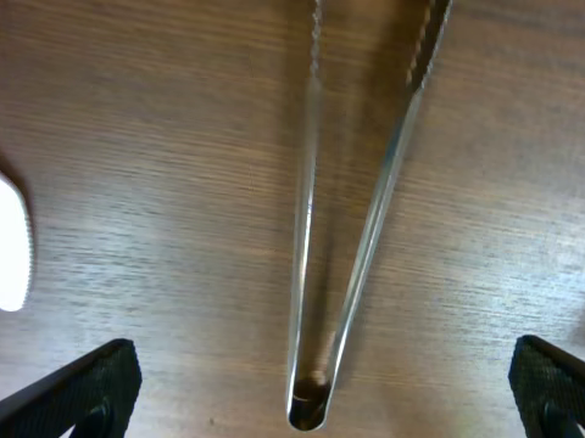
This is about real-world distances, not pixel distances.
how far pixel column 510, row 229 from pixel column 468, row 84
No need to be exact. 7 cm
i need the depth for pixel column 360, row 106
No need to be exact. 14 cm
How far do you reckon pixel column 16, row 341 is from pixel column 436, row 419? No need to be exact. 23 cm
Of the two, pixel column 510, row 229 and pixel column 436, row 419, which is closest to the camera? Pixel column 510, row 229
